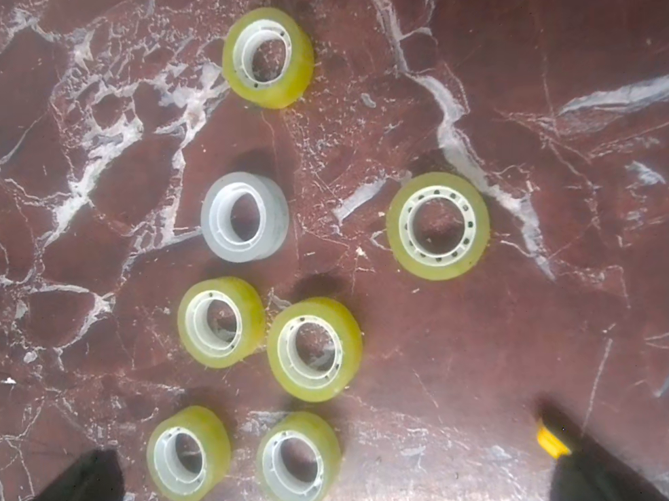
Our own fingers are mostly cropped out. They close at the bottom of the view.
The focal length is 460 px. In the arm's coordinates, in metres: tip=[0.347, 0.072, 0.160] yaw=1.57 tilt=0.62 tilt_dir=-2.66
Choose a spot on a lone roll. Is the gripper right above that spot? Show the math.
Lone roll: pixel (437, 227)
Going straight down, the gripper lands at: (427, 341)
Gap right in the image ≈ 0.006 m
Gap up in the image ≈ 0.054 m
Image right, in the arm's axes = (cos(yaw), sin(yaw)) = (cos(1.57), sin(1.57)) = (0.001, 1.000)
Image up, in the arm's axes = (-sin(yaw), cos(yaw)) = (-1.000, 0.001)
Move = gap right * image right + gap up * image up = 0.006 * (0.001, 1.000) + 0.054 * (-1.000, 0.001) = (-0.054, 0.006) m
Goal = tip + move = (0.347, 0.072) + (-0.054, 0.006) = (0.293, 0.078) m
Distance to move = sqrt((-0.054)^2 + 0.006^2) = 0.054 m
Lined up (within 0.02 m)? 0.054 >= 0.02, so no
